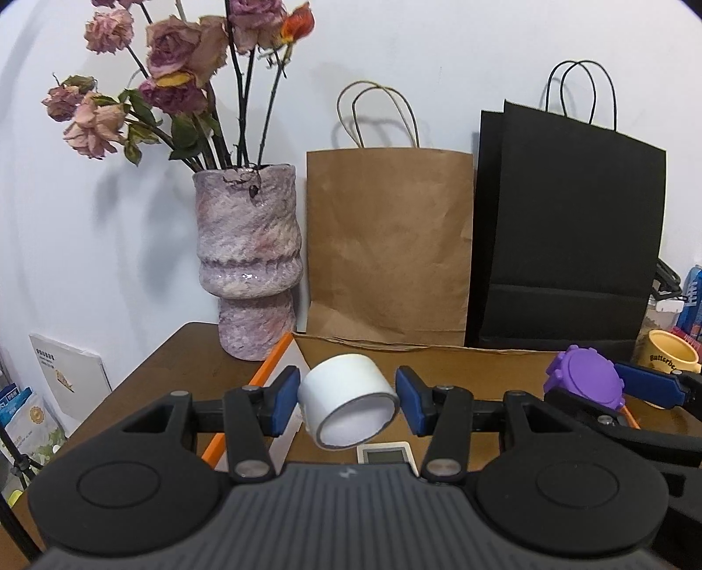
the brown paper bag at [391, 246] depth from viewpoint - 0.377 metres
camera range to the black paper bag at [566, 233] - 0.299 metres
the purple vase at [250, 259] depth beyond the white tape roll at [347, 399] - 0.217 metres
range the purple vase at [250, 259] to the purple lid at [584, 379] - 0.321 metres
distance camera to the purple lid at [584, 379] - 0.134 metres
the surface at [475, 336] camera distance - 0.364 metres
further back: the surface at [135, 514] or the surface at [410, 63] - the surface at [410, 63]
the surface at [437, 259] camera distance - 0.370 metres
